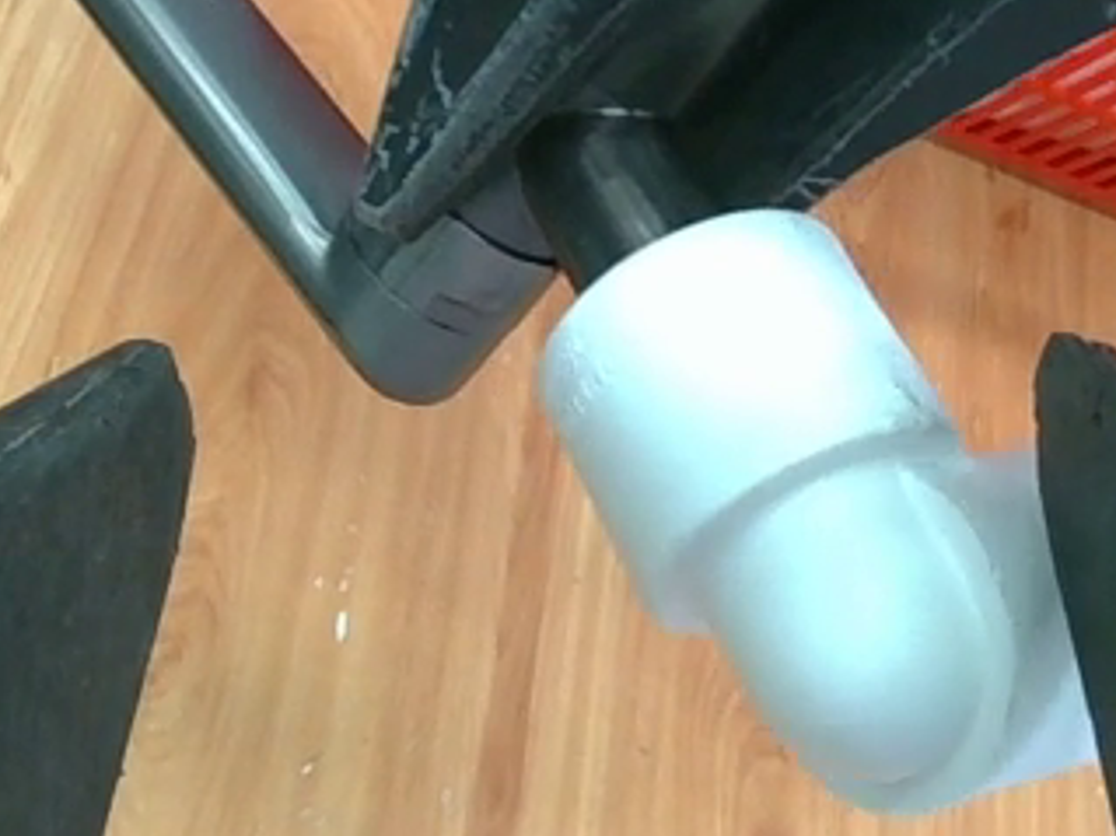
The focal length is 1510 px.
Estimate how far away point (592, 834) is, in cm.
42.4
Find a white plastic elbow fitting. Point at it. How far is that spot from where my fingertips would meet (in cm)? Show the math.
Where the fingertips would meet: pixel (554, 394), depth ~ 14.9 cm
White plastic elbow fitting: pixel (820, 533), depth ~ 13.8 cm
Forward = object depth - fingertip depth = 13.8 - 14.9 = -1.1 cm
Right of the fingertips ~ 2.5 cm
Down from the fingertips ~ 1.2 cm
Straight-line distance = sqrt(forward**2 + right**2 + down**2) = sqrt((-1.1)**2 + 2.5**2 + 1.2**2) = 3.0 cm
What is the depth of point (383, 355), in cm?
19.1
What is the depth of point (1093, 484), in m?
0.112
